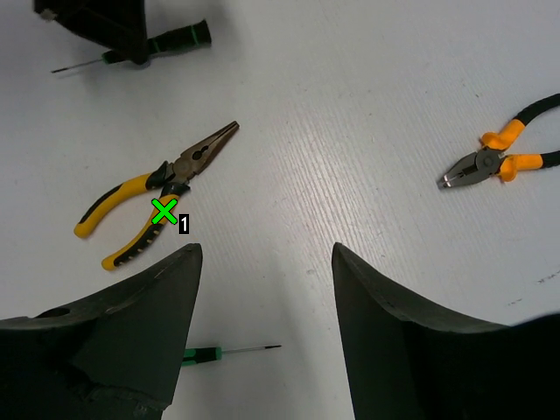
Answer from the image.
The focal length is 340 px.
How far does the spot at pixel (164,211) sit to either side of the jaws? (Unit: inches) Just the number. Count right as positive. -3.6
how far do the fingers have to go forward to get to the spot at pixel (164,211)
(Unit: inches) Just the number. 4.0
